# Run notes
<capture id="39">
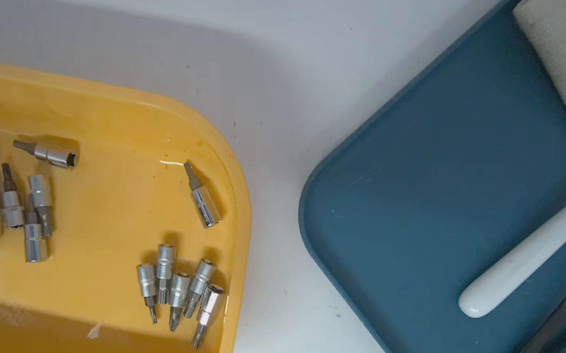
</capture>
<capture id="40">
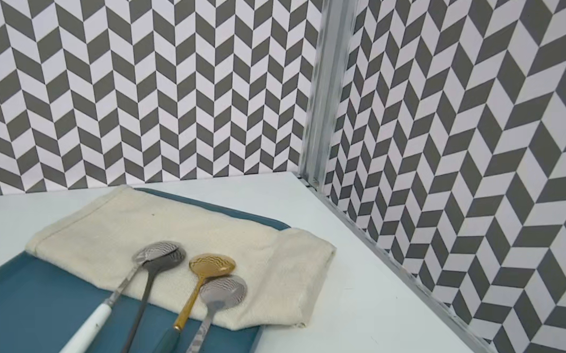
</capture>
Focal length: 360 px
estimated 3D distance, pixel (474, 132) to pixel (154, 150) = 0.379 meters.
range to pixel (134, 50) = 0.453 meters.
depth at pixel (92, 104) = 0.447 meters.
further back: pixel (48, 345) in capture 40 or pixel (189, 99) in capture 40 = Pixel (189, 99) in capture 40.
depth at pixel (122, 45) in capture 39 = 0.215 meters.
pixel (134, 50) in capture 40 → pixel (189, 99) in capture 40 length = 0.090 meters.
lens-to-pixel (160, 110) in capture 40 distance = 0.490 meters.
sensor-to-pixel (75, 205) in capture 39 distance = 0.198 meters.
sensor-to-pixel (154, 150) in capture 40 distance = 0.501 meters.
